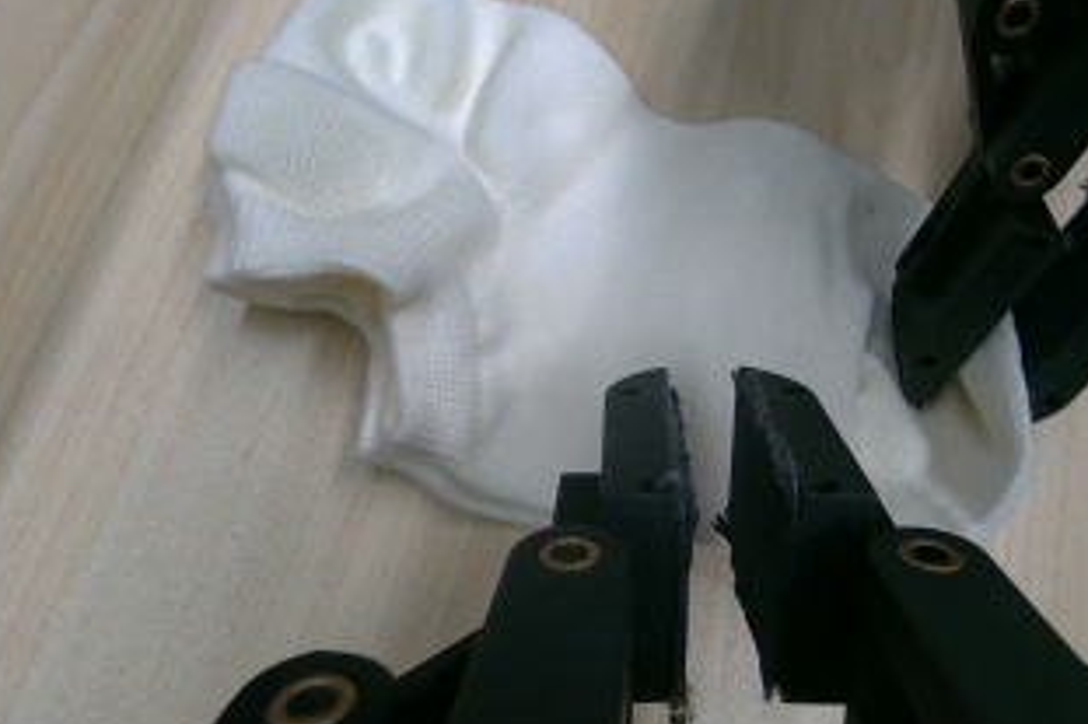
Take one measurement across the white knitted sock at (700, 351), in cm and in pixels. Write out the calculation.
Physical size ≈ 14.6 cm
Opposite edges: (214, 122), (1017, 501)
Size in pixels = √((1017 - 214)² + (501 - 122)²) = 888 px
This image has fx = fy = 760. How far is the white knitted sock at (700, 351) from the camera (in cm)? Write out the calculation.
Distance = focal length × physical size / size in pixels = 760 × 14.6 / 888 = 12.5 cm
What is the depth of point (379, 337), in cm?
12.8
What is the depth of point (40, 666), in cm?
11.6
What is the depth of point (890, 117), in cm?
17.0
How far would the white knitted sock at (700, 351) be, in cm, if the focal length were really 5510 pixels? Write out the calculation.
Distance = focal length × physical size / size in pixels = 5510 × 14.6 / 888 = 90.6 cm
